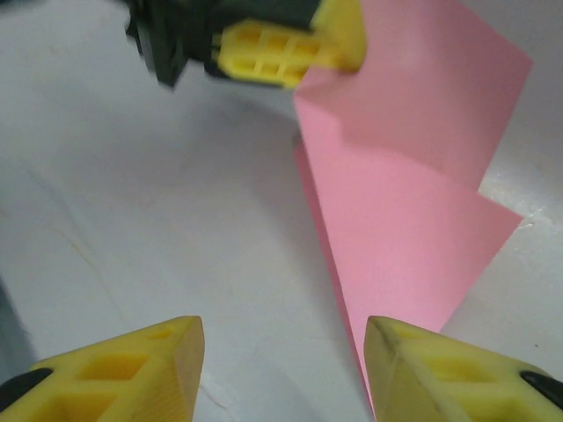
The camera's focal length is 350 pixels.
- lateral correction for the sheet at (405, 220): right
- the sheet at (405, 220) depth: 0.17 m
